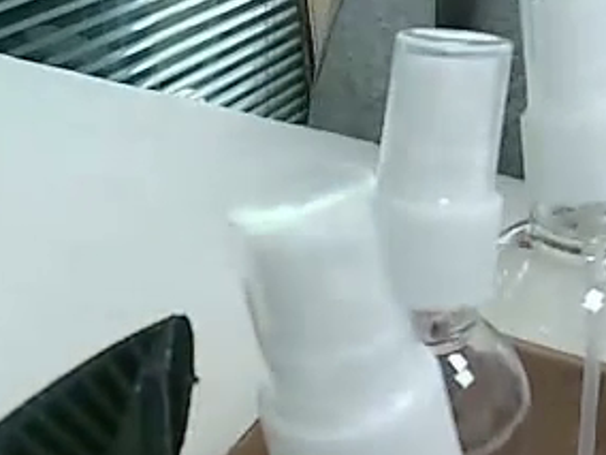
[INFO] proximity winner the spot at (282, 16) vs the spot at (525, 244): the spot at (525, 244)
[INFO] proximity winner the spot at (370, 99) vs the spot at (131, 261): the spot at (131, 261)
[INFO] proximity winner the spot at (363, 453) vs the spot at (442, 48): the spot at (363, 453)
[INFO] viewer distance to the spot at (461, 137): 0.147 m
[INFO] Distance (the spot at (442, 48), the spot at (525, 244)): 0.057 m
